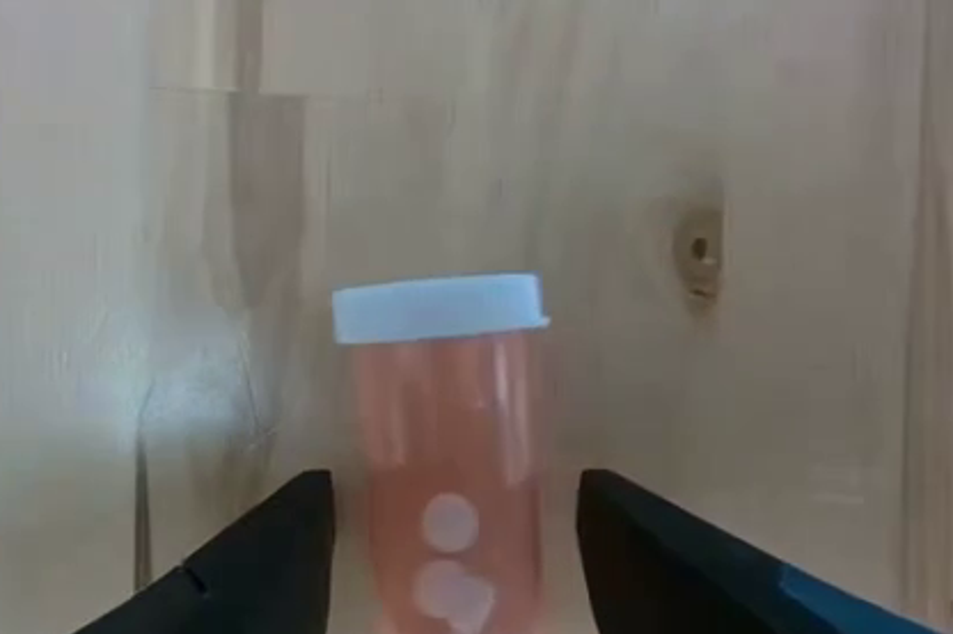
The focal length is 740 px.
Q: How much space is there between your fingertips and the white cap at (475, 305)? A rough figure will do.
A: I'd put it at 0.03 m.
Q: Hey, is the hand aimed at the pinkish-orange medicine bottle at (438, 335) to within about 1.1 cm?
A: No
